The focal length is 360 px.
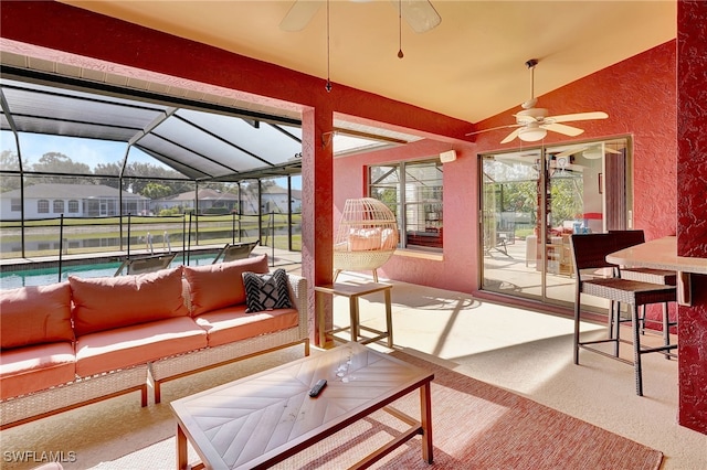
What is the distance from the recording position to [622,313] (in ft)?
13.9

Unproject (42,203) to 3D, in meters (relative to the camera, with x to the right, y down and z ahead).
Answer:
(-6.91, -0.70, 7.98)

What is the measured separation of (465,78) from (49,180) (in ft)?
29.1

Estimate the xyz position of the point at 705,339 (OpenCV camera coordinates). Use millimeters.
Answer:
(2099, 623, 2143)

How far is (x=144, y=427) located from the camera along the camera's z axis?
86.8 inches

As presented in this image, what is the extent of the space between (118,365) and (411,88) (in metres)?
3.74

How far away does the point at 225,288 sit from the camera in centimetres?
322

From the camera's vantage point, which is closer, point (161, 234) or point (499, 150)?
point (499, 150)

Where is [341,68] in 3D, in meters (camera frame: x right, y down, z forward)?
(-0.11, -1.60, 3.45)

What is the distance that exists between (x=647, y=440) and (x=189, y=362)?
292cm

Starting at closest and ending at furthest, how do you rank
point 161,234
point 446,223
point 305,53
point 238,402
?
point 238,402 → point 305,53 → point 446,223 → point 161,234

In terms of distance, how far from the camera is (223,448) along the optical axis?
1374 mm

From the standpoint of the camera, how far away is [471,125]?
5.47 meters

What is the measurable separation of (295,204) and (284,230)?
31.1 inches

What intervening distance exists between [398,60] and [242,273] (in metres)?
2.50

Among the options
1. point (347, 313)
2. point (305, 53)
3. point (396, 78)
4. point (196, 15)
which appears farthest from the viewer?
point (347, 313)

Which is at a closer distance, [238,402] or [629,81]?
[238,402]

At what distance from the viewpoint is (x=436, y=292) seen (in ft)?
19.1

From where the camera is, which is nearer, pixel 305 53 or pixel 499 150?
pixel 305 53

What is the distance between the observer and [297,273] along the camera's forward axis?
7.12 m

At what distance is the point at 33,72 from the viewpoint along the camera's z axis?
2812 millimetres

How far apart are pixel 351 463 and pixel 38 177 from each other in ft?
29.8

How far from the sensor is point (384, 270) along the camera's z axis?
7133mm
